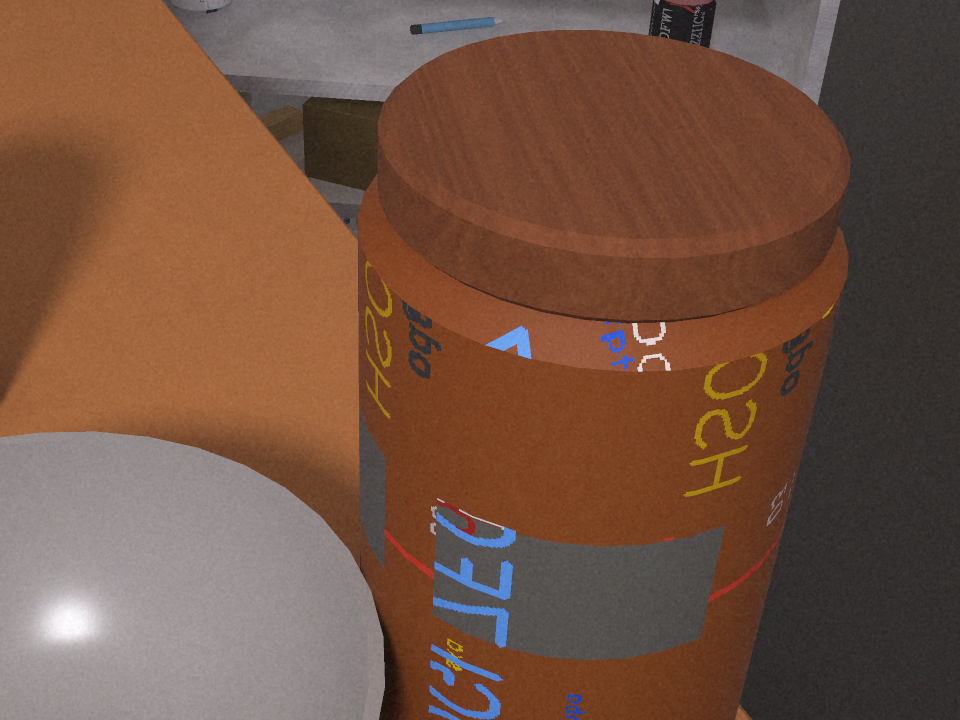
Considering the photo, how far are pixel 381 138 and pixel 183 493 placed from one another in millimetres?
119

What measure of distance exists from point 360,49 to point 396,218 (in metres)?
1.216

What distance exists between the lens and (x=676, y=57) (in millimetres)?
246

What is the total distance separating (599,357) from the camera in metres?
0.203

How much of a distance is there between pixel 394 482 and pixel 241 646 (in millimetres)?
84

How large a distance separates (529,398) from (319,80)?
3.824ft

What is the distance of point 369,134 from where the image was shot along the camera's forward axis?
138.9 centimetres

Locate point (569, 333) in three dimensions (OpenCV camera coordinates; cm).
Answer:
(1.4, -0.4, 20.4)

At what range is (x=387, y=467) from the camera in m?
0.241

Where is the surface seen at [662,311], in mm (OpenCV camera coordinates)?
(27, -7, 201)

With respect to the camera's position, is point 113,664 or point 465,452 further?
point 113,664

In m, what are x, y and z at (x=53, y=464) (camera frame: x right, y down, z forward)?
(-0.096, 0.023, 0.303)

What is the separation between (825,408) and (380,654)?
1.457m

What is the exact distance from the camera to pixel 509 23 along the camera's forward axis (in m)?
1.462

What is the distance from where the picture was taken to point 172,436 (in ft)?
1.273

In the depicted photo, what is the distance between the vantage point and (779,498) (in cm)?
24.2

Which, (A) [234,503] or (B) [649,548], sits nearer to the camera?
(B) [649,548]

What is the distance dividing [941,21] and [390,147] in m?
2.678

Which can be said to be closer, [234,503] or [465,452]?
[465,452]

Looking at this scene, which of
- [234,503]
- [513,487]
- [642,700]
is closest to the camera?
[513,487]

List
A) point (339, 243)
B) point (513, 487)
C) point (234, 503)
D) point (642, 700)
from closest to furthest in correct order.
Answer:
point (513, 487) < point (642, 700) < point (234, 503) < point (339, 243)

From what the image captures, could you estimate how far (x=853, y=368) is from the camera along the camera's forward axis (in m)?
1.713

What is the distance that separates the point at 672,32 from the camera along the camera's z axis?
1322mm
